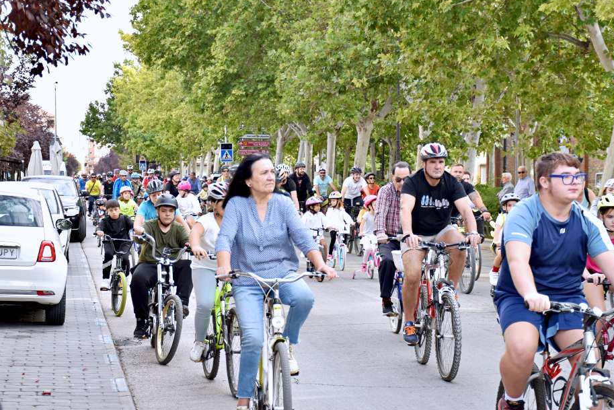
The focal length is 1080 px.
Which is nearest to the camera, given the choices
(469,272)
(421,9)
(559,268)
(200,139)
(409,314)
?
(559,268)

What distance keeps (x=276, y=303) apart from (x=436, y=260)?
3288 mm

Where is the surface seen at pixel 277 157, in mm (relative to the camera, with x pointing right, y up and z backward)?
(-1659, 2639, -60433)

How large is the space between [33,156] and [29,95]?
16.9 feet

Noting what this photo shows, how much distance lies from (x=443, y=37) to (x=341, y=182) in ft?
134

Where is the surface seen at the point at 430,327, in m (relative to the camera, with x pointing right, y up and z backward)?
(1.08, -1.07, -9.45)

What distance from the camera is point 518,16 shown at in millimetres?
22794

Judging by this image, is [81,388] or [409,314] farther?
[409,314]

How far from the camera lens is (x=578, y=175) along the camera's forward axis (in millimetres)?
5295

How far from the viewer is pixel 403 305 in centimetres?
991

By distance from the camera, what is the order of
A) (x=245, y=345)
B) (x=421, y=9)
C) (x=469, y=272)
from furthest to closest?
1. (x=421, y=9)
2. (x=469, y=272)
3. (x=245, y=345)

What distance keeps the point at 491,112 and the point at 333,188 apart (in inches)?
191

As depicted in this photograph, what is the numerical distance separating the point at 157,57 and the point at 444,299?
1610 inches

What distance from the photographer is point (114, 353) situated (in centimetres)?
1012

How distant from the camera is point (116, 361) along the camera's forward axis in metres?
9.62

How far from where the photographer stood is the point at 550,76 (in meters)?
27.1

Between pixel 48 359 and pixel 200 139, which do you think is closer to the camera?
pixel 48 359

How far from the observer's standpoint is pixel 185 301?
10.4m

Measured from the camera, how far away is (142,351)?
415 inches

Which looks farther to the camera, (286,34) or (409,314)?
(286,34)

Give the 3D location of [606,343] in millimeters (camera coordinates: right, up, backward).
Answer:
(2024, -933, -7331)

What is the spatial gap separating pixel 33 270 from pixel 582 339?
26.5 ft

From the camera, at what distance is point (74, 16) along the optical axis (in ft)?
36.2
